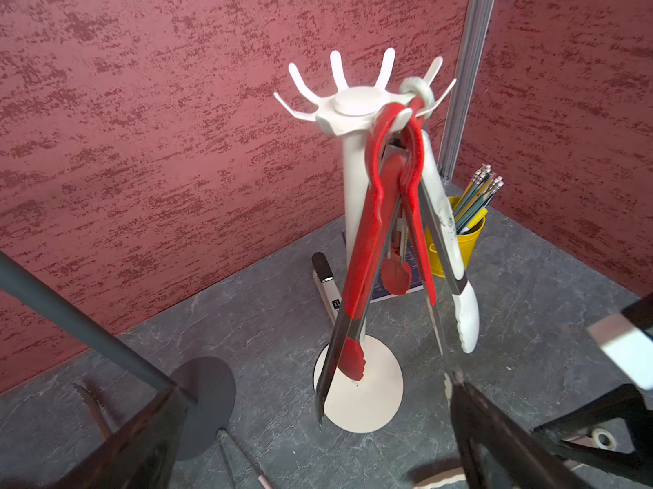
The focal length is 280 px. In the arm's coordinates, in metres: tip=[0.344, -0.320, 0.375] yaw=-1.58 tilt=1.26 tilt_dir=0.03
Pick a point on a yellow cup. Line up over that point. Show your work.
Yellow cup: pixel (468, 238)
Where the gripper would land: below the image
Error right in the image ≈ 0.227 m
Error up in the image ≈ 0.301 m
Image right, in the arm's axes = (cos(yaw), sin(yaw)) = (cos(-1.58), sin(-1.58)) = (-0.009, -1.000)
Image up, in the arm's axes = (-sin(yaw), cos(yaw)) = (1.000, -0.009)
Move = error right × image right + error up × image up = 0.227 × (-0.009, -1.000) + 0.301 × (1.000, -0.009) = (0.299, -0.230) m
New position = tip + move = (0.344, -0.320) + (0.299, -0.230) = (0.643, -0.550) m
Length of the move = √(0.299² + (-0.230)²) = 0.377 m
Lined up before moving (within 0.02 m)? 0.377 ≥ 0.02, so no
